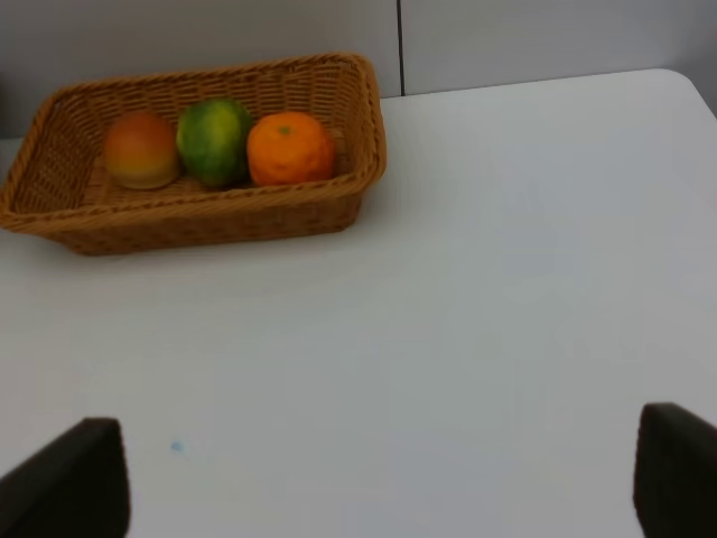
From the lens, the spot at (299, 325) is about 48.5 centimeters away.
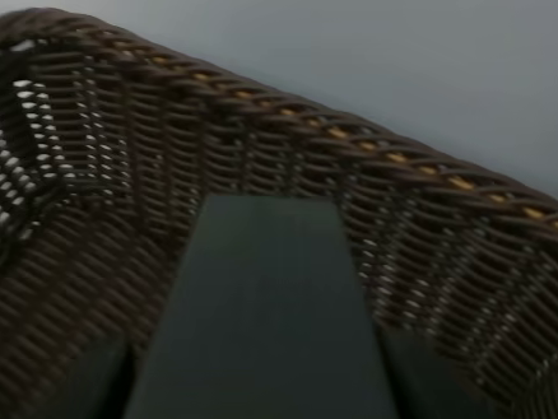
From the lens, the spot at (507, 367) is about 34.9 centimeters away.
